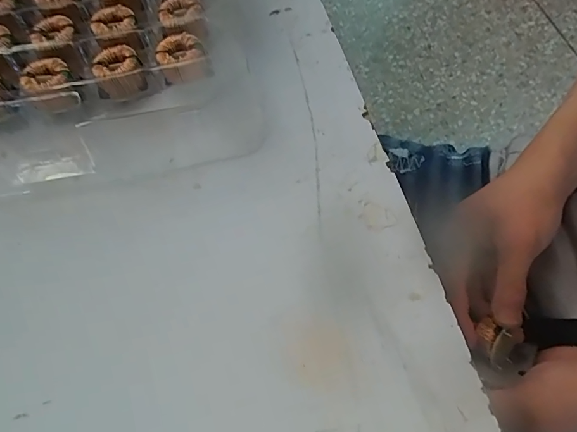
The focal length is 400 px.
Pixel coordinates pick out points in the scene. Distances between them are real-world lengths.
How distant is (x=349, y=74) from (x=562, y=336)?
23.4 cm

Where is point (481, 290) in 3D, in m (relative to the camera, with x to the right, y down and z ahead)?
(0.143, 0.055, 0.292)

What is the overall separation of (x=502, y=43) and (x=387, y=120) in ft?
1.469

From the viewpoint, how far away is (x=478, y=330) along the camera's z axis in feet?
0.874

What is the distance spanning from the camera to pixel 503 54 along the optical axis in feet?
3.864

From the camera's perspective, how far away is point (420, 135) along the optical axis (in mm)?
1094

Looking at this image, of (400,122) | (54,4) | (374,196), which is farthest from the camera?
(400,122)

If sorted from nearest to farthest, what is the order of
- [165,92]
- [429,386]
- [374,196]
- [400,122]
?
[429,386], [374,196], [165,92], [400,122]

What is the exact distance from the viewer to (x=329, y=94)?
24.0 cm

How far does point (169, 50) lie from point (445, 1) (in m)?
1.333

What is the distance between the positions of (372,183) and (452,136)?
99.0 centimetres

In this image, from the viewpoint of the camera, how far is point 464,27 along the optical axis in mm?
1233

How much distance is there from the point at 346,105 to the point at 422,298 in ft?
0.393

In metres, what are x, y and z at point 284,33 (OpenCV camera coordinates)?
(-0.003, -0.120, 0.264)

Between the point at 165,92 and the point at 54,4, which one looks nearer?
the point at 165,92

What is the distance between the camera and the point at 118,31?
23.5cm

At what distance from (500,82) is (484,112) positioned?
111mm

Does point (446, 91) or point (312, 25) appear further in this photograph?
point (446, 91)

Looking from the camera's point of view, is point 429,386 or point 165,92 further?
point 165,92

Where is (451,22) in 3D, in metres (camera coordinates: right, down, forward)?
(0.508, -0.602, 1.242)

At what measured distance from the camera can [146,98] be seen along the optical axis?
0.235 m

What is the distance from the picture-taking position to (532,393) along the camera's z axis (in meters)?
0.223

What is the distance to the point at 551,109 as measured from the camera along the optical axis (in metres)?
1.112
